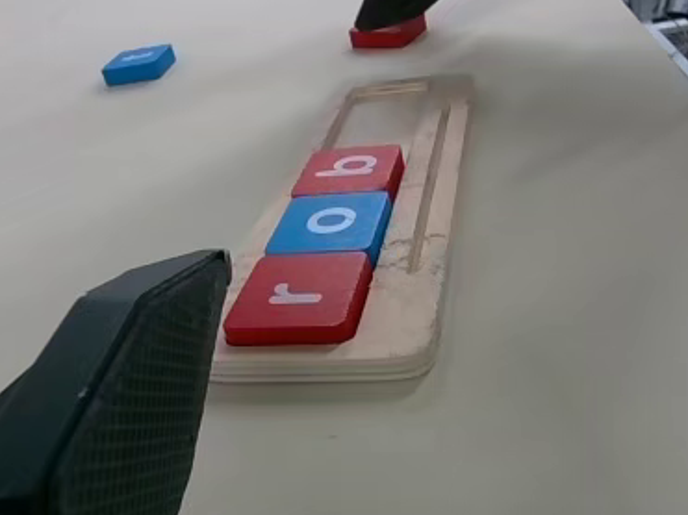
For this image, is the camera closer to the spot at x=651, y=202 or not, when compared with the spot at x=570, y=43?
Yes
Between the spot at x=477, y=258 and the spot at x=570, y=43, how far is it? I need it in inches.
6.3 inches
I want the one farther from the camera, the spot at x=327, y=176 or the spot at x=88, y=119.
The spot at x=88, y=119
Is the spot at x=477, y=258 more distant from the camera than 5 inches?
Yes
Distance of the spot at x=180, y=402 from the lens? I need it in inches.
3.4 inches
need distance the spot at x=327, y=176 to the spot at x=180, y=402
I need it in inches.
6.1 inches
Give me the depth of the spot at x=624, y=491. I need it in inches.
5.0 inches
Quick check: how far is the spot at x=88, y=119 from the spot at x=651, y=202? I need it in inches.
10.5 inches
